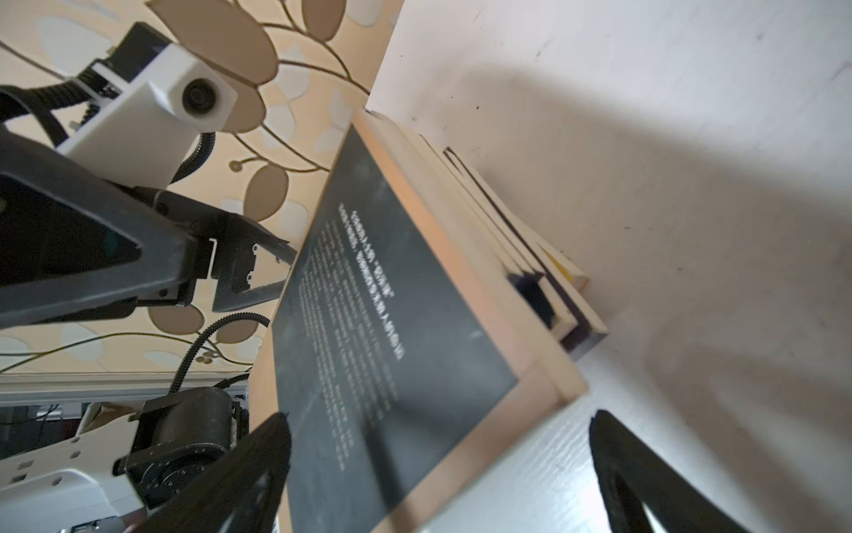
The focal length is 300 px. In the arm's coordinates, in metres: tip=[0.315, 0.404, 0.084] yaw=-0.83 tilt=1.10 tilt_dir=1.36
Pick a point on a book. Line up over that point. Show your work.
Book: at (415, 365)
Spot straight below the gripper: (435, 431)
Error right in the picture ~ 0.007 m (as if seen from straight overhead; perspective puts the point's pixel left of the landing spot)
Error up in the picture ~ 0.018 m
Picture right, in the arm's axes = (cos(yaw), sin(yaw)) = (cos(-0.83), sin(-0.83)) = (0.675, -0.738)
Picture up, in the arm's axes = (-sin(yaw), cos(yaw)) = (0.738, 0.675)
Move = error right * picture right + error up * picture up = 0.007 * (0.675, -0.738) + 0.018 * (0.738, 0.675) = (0.018, 0.007) m
New position = tip + move = (0.315, 0.404) + (0.018, 0.007) = (0.333, 0.411) m
Distance to move = sqrt(0.018**2 + 0.007**2) = 0.019 m
Lined up already (within 0.02 m)? 0.019 < 0.02, so yes
